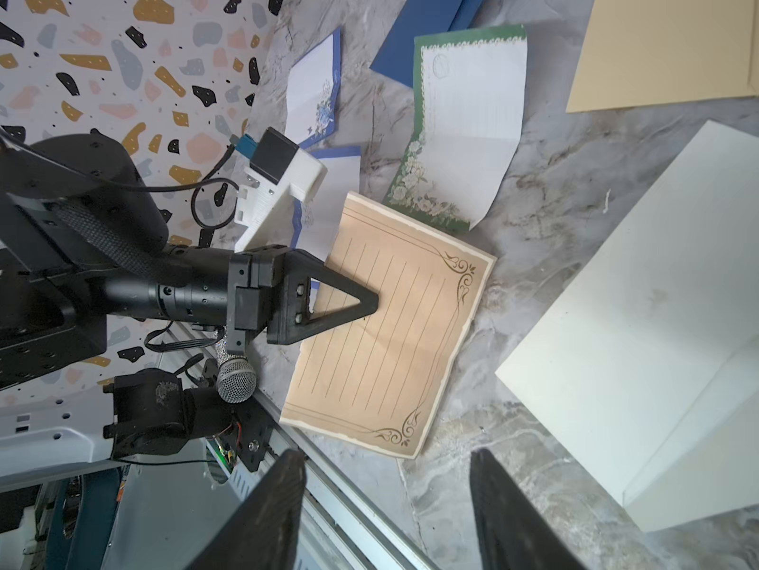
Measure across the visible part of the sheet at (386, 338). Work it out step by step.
Real size ≈ 18.2 cm
Edges: (355, 442), (422, 224)
Apparent size = √((422 − 355)² + (442 − 224)²) = 228 px
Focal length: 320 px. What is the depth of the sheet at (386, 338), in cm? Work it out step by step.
Distance from the camera = focal length × real size / apparent size = 320 × 18.2 / 228 = 25.5 cm
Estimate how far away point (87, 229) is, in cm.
17.9
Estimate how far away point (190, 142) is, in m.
0.63
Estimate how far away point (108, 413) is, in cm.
34.2
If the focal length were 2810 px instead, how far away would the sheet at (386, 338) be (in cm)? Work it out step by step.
Distance from the camera = focal length × real size / apparent size = 2810 × 18.2 / 228 = 224.3 cm
